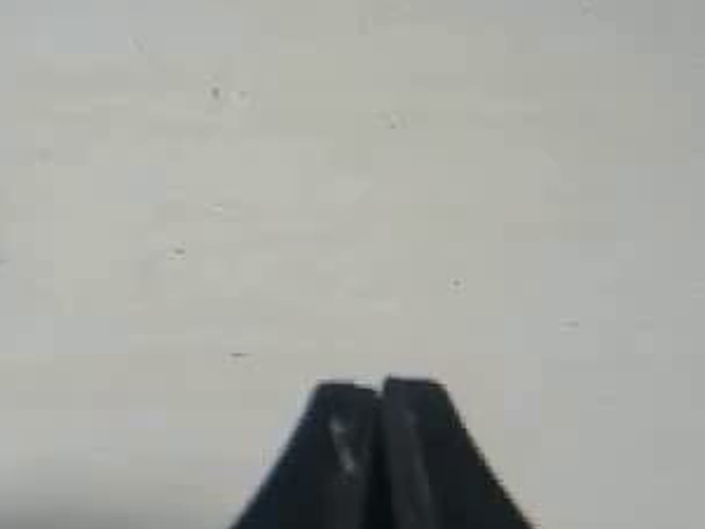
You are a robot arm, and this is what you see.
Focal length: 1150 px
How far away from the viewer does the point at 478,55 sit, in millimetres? Looks like 537 mm.
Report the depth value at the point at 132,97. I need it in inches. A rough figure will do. It's 20 in away.
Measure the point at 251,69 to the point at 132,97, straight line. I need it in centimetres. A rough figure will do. Approximately 6 cm.
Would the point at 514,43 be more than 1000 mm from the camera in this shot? No
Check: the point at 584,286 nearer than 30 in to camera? Yes
